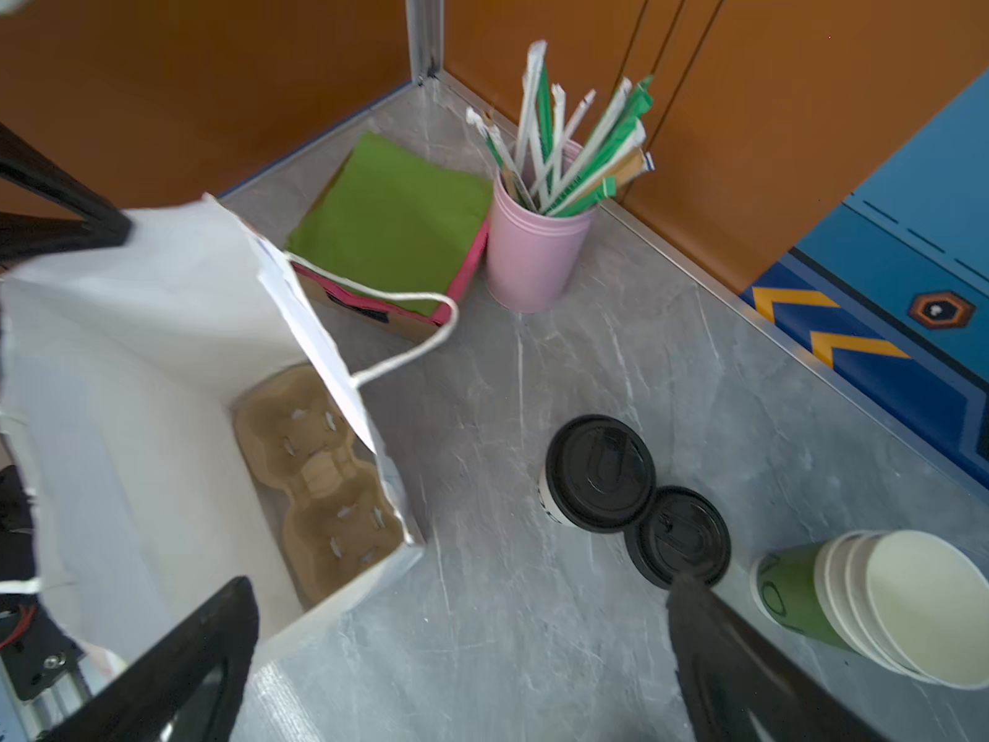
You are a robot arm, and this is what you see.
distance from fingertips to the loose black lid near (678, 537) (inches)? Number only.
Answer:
14.6
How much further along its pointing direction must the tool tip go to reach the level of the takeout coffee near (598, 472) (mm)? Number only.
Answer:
192
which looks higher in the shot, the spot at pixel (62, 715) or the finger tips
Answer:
the finger tips
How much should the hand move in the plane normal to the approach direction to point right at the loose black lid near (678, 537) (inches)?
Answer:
right: 8.1; down: 8.8
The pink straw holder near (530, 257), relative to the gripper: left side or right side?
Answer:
right
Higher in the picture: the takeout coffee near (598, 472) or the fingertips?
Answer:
the takeout coffee near (598, 472)
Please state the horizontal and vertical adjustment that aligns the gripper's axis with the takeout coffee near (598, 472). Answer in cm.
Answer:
right: 11.1; down: 13.4
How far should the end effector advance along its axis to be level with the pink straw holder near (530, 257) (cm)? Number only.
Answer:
36.7
